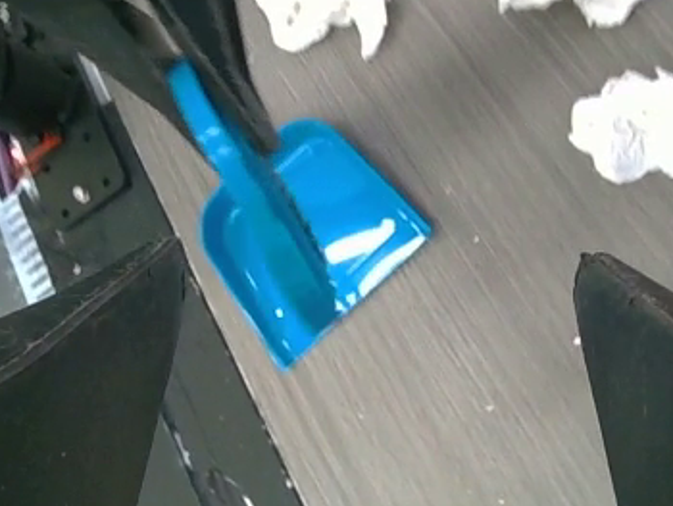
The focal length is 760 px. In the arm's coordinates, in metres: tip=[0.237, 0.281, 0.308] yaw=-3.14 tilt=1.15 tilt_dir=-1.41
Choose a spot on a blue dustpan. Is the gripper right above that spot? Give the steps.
Blue dustpan: pixel (304, 258)
Spot straight below the gripper: (557, 325)
Error right in the picture: about -0.053 m
Error up in the picture: about 0.012 m
Picture right, in the arm's axes = (cos(yaw), sin(yaw)) = (cos(-3.14), sin(-3.14)) = (-1.000, -0.002)
Picture up, in the arm's axes = (-sin(yaw), cos(yaw)) = (0.002, -1.000)
Move = error right * picture right + error up * picture up = -0.053 * (-1.000, -0.002) + 0.012 * (0.002, -1.000) = (0.053, -0.012) m
Goal = tip + move = (0.237, 0.281) + (0.053, -0.012) = (0.290, 0.269) m
Distance to move = sqrt(0.053^2 + (-0.012)^2) = 0.054 m
Lined up (within 0.02 m)? 0.054 >= 0.02, so no
